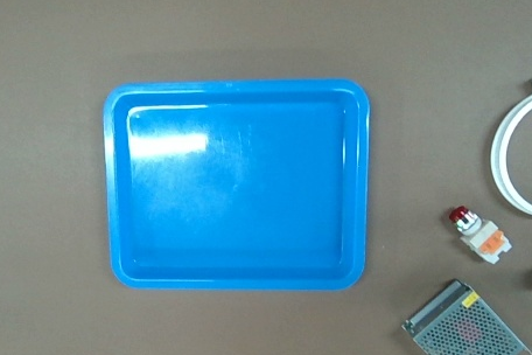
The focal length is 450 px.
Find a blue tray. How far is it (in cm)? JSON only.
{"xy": [237, 179], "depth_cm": 60.2}
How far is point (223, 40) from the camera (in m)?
0.575
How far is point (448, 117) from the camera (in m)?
0.575
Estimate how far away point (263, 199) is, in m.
0.604
